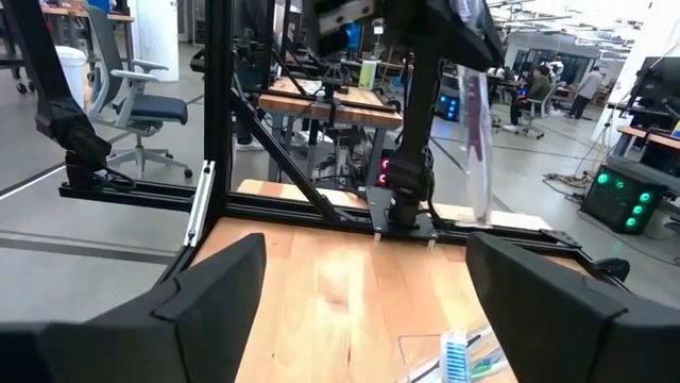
[INFO] estimated depth of point [207, 246]: 0.56 m.
[INFO] lens-to-point [332, 161] distance: 2.84 m.
[INFO] point [215, 261] vs the office chair at [143, 111] nearer camera: Point [215, 261].
[INFO] point [523, 129] depth from viewpoint: 5.71 m.
